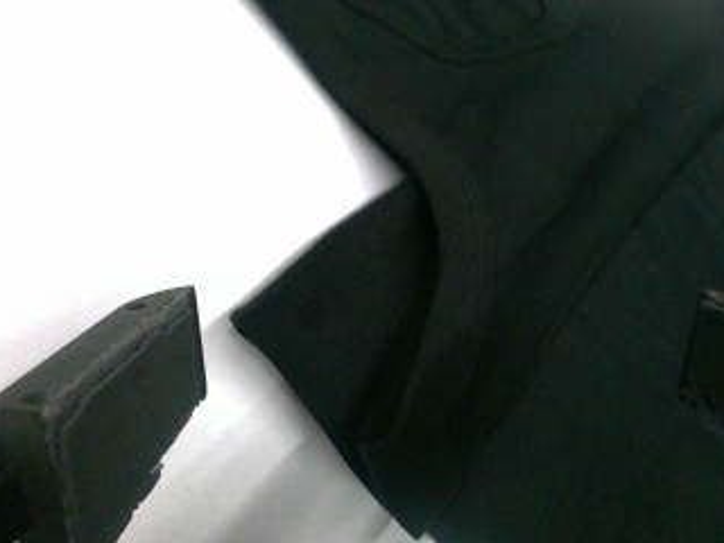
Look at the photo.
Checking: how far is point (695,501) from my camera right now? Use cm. 14.7 centimetres.
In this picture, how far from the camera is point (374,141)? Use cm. 18.1 centimetres.
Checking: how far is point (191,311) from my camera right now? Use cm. 8.7 centimetres.
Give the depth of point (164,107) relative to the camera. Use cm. 16.7 centimetres.
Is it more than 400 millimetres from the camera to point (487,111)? Nope.
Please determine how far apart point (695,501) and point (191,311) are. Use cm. 16.2 centimetres.
